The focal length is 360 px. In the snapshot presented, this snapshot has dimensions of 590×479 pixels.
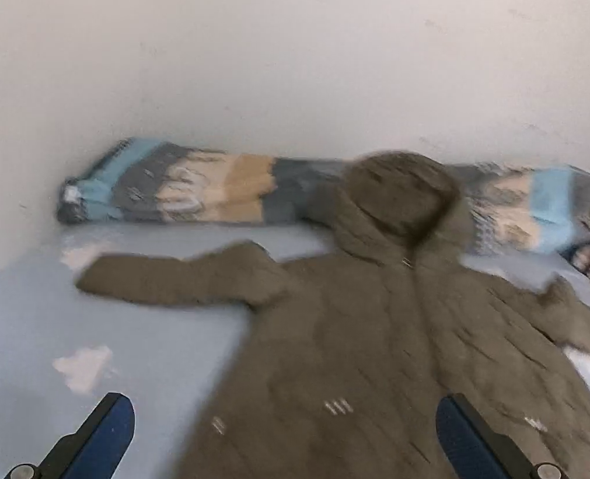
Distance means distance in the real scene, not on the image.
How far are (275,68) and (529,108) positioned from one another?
952 millimetres

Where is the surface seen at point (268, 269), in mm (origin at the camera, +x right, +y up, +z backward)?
(-45, -50, -612)

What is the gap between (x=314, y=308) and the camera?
1.766 ft

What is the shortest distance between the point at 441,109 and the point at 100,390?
4.228ft

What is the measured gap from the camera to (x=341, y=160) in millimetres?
1292

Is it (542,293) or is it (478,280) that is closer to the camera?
(542,293)

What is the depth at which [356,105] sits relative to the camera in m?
1.221

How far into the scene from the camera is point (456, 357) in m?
0.444

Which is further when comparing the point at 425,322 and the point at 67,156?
the point at 67,156

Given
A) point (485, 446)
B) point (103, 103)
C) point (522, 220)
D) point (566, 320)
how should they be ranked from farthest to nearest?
point (103, 103) > point (522, 220) > point (566, 320) > point (485, 446)

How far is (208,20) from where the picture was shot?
1160 mm

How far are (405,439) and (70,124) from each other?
43.87 inches

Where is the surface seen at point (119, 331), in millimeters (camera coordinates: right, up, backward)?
(-278, -138, -508)

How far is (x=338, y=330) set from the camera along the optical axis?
49.2cm

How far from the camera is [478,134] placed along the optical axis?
1.172 metres

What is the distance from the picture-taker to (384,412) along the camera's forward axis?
0.353 m

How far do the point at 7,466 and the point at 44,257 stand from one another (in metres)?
0.591

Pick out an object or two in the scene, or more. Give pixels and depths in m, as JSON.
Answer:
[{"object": "light blue bed", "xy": [14, 346], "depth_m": 0.442}, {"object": "large olive-brown hooded coat", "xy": [382, 387], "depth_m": 0.390}, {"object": "rolled patterned quilt", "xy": [184, 191], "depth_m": 0.921}]
